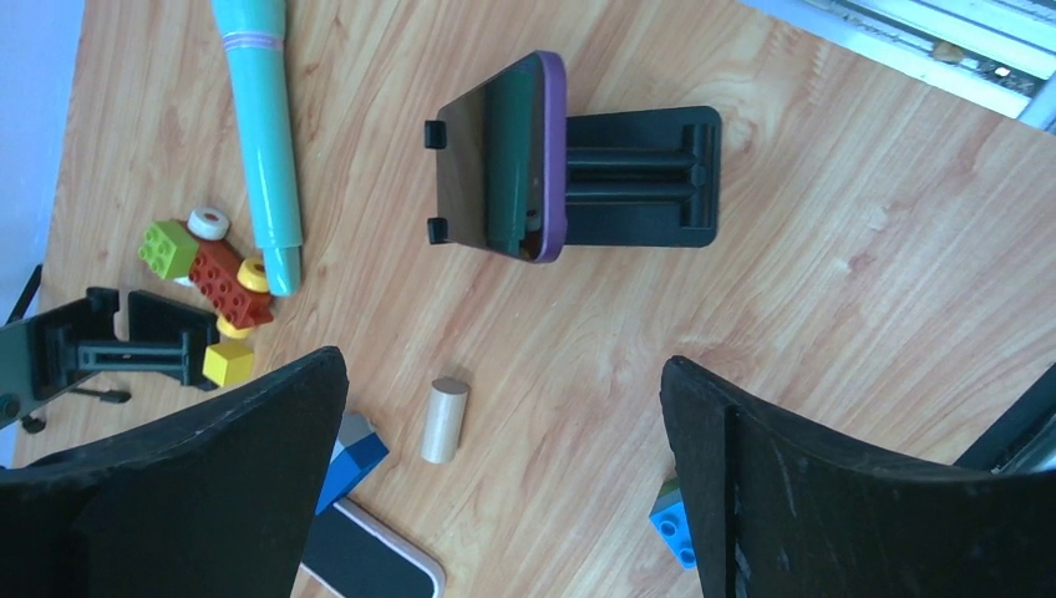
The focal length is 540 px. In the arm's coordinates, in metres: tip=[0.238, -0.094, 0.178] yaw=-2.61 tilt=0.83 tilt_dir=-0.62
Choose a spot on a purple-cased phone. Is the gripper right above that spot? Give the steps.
Purple-cased phone: pixel (492, 156)
Going straight down, the gripper lands at: (638, 291)
Gap right in the picture ≈ -0.036 m
Gap up in the picture ≈ 0.064 m
Picture right, in the arm's axes = (cos(yaw), sin(yaw)) = (cos(-2.61), sin(-2.61)) = (-0.862, -0.507)
Picture up, in the arm's axes = (-sin(yaw), cos(yaw)) = (0.507, -0.862)
Move = gap right * picture right + gap up * picture up = -0.036 * (-0.862, -0.507) + 0.064 * (0.507, -0.862) = (0.063, -0.037) m
Target = tip + move = (0.238, -0.094) + (0.063, -0.037) = (0.301, -0.131) m
Length of the move = sqrt(0.063^2 + (-0.037)^2) = 0.073 m
Lined up (within 0.02 m)? 0.073 >= 0.02, so no
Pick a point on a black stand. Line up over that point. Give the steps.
Black stand: pixel (641, 175)
Going straight down, the gripper lands at: (638, 291)
Gap right in the picture ≈ 0.009 m
Gap up in the picture ≈ 0.059 m
Picture right, in the arm's axes = (cos(yaw), sin(yaw)) = (cos(-2.61), sin(-2.61)) = (-0.862, -0.507)
Picture up, in the arm's axes = (-sin(yaw), cos(yaw)) = (0.507, -0.862)
Move = gap right * picture right + gap up * picture up = 0.009 * (-0.862, -0.507) + 0.059 * (0.507, -0.862) = (0.022, -0.055) m
Target = tip + move = (0.238, -0.094) + (0.022, -0.055) = (0.260, -0.149) m
Length of the move = sqrt(0.022^2 + (-0.055)^2) = 0.059 m
Already lined up (within 0.02 m)? 0.059 >= 0.02, so no
